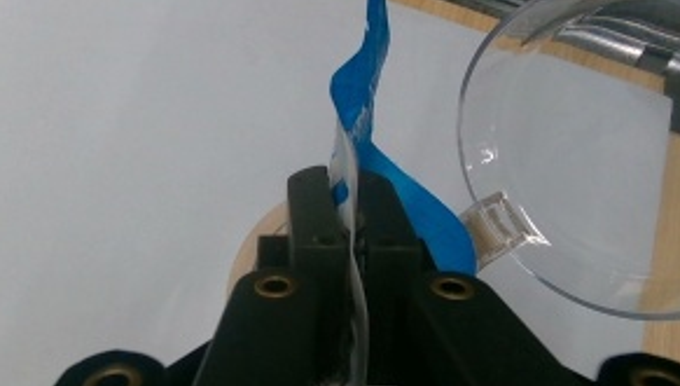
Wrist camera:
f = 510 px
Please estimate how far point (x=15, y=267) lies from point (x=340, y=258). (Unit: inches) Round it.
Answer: Around 9 in
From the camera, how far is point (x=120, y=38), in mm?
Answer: Around 287 mm
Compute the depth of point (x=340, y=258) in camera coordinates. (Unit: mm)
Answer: Around 88 mm
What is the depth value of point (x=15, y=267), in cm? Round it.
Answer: Around 23 cm
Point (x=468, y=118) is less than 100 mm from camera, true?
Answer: No
